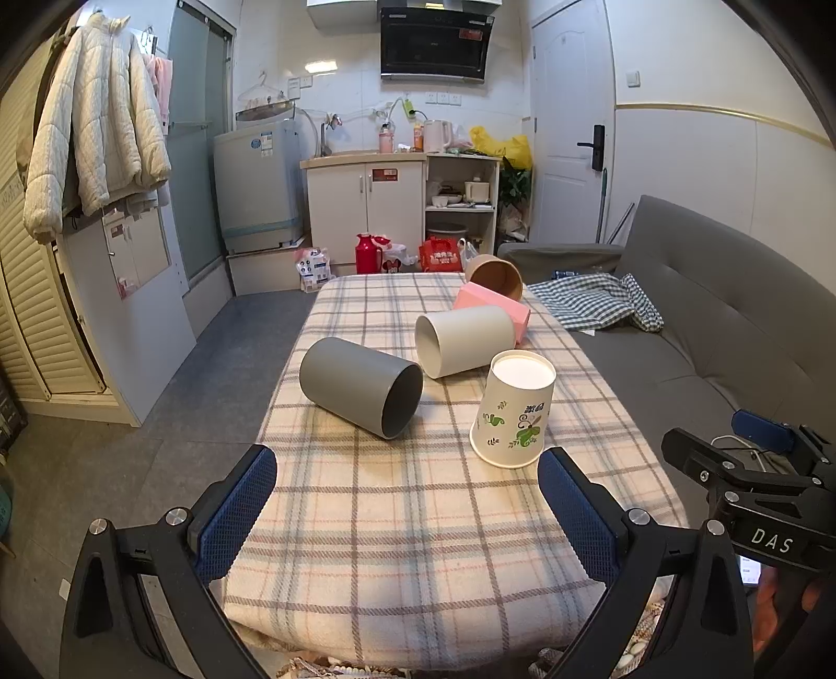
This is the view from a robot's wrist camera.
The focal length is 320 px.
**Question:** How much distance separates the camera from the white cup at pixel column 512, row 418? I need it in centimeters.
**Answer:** Roughly 23.6 cm

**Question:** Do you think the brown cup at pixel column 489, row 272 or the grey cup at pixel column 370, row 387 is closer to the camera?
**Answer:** The grey cup

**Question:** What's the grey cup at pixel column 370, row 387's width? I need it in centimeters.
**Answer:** Roughly 6.6 cm

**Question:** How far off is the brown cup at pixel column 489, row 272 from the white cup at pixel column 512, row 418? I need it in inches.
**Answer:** Roughly 13.1 in

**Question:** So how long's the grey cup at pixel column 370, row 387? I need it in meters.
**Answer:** Roughly 0.119 m

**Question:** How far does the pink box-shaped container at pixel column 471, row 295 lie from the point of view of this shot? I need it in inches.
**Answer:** Roughly 16.4 in

